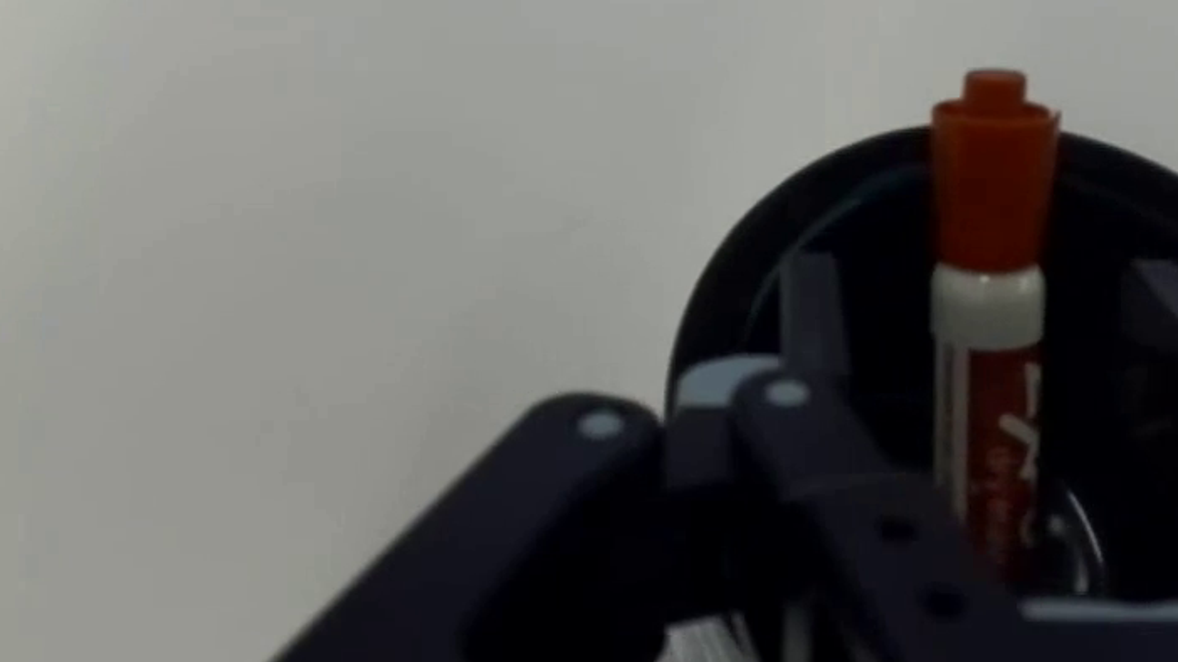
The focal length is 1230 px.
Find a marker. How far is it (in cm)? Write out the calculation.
Pixel: (993, 130)
Endpoints: (931, 324), (1042, 324)
Size in pixels = 1042 - 931 = 111 px
Physical size ~ 1.6 cm
Depth = focal length * physical size / size in pixels = 1230 * 1.6 / 111 = 17.7 cm
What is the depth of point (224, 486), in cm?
23.9
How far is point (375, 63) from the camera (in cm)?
29.8
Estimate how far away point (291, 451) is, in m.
0.245
